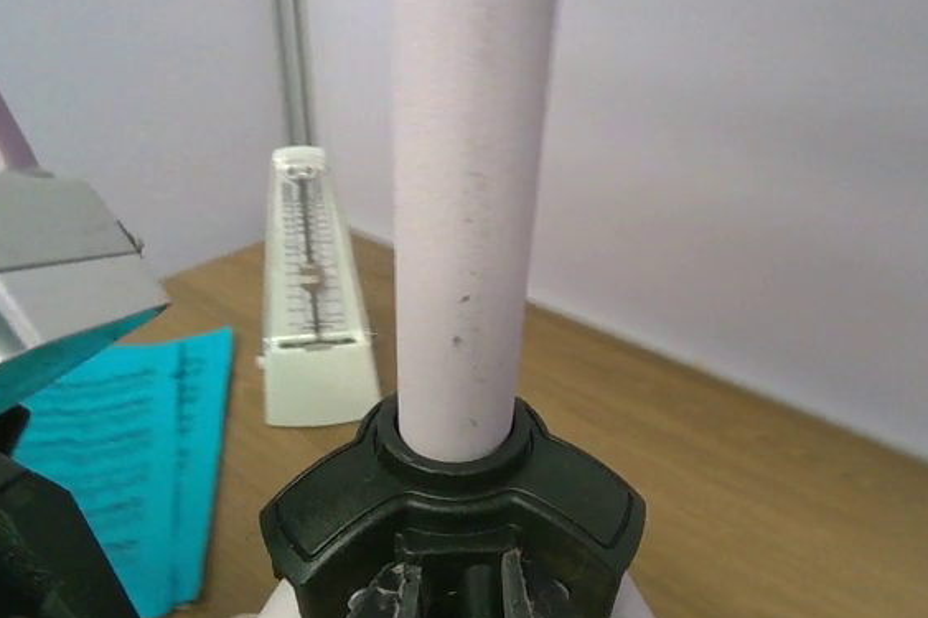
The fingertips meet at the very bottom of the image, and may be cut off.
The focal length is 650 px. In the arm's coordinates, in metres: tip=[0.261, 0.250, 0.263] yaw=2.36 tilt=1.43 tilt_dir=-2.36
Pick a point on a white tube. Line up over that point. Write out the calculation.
White tube: pixel (473, 38)
Spot straight below the gripper: (462, 599)
Gap right in the picture ≈ -0.001 m
Gap up in the picture ≈ 0.014 m
Picture right, in the arm's axes = (cos(yaw), sin(yaw)) = (cos(2.36), sin(2.36)) = (-0.710, 0.704)
Picture up, in the arm's axes = (-sin(yaw), cos(yaw)) = (-0.704, -0.710)
Move = gap right × picture right + gap up × picture up = -0.001 × (-0.710, 0.704) + 0.014 × (-0.704, -0.710) = (-0.009, -0.011) m
Target = tip + move = (0.261, 0.250) + (-0.009, -0.011) = (0.252, 0.239) m
Length of the move = √((-0.009)² + (-0.011)²) = 0.014 m
Lined up before moving (within 0.02 m)? 0.014 < 0.02, so yes
